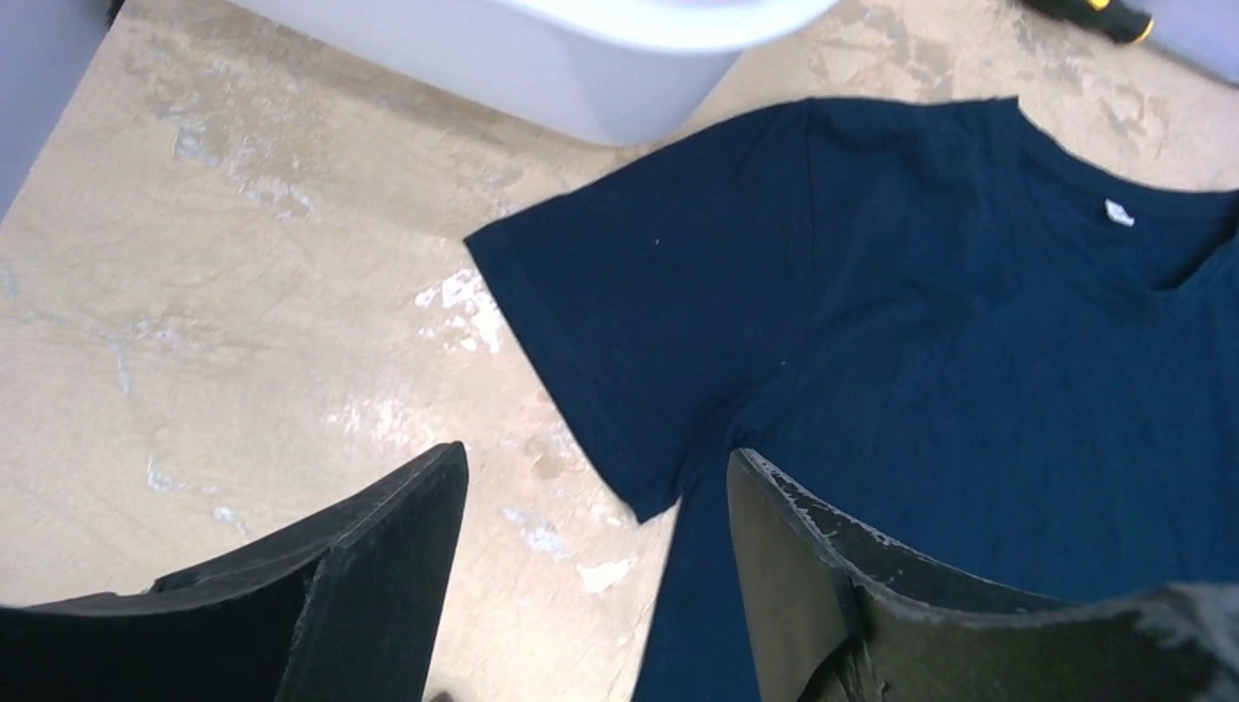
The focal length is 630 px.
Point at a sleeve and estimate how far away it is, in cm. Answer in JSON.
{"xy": [647, 271], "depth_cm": 34.6}
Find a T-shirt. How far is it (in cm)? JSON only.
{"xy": [862, 291], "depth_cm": 36.9}
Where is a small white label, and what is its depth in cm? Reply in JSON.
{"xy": [1116, 211], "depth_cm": 41.1}
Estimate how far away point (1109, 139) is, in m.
0.42
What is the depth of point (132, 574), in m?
0.28
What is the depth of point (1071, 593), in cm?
37.3
